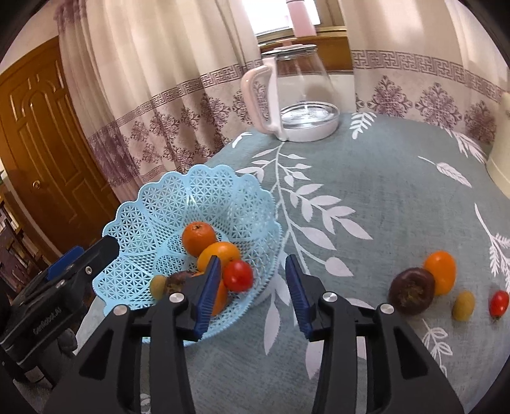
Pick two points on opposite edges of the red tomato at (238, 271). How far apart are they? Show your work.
Actual size: about 2.9 cm
Edges: (238, 259), (238, 293)
Size in the image = 293 - 259 = 34 px
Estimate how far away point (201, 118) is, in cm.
65.2
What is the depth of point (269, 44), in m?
0.43
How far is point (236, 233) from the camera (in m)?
0.23
